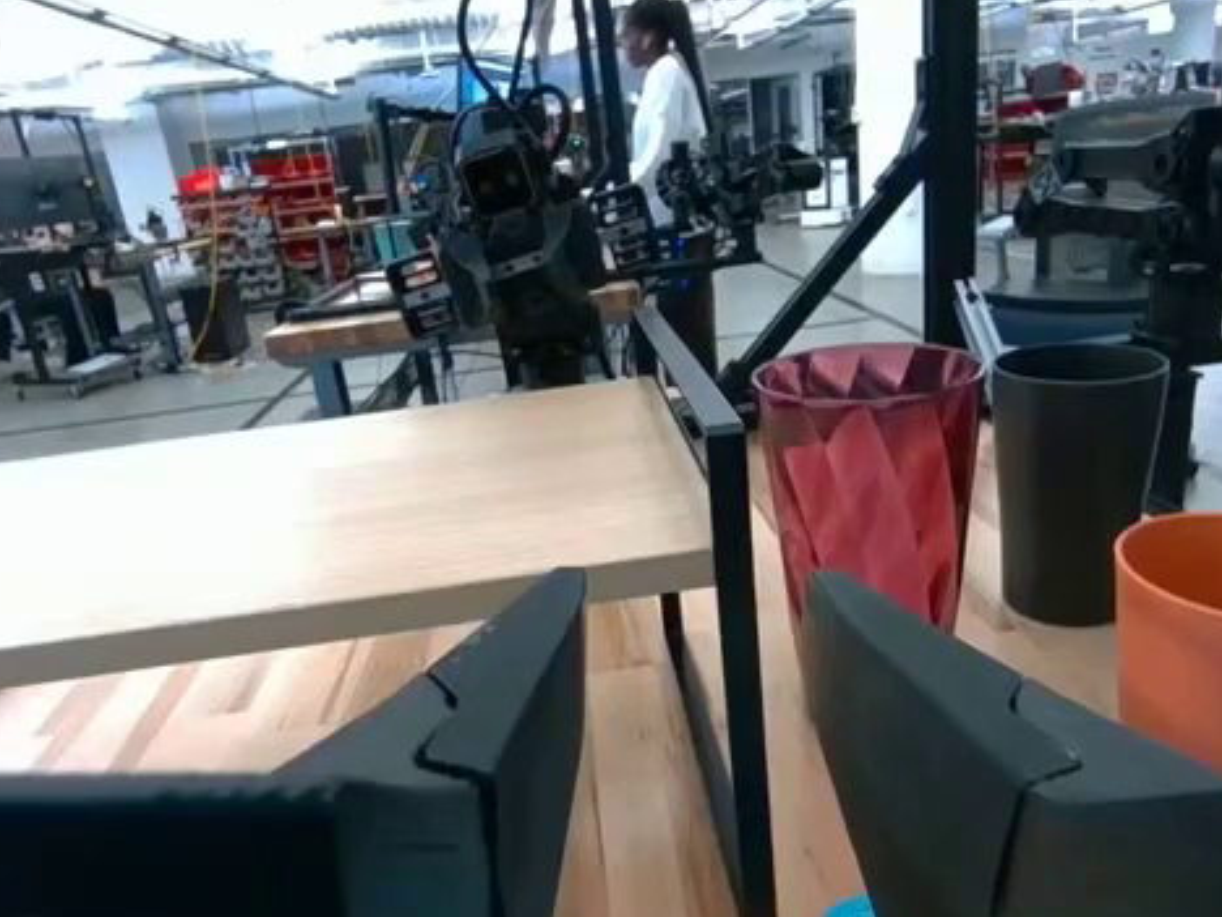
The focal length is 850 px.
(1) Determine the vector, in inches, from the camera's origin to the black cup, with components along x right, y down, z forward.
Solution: (8.2, 0.2, 15.5)
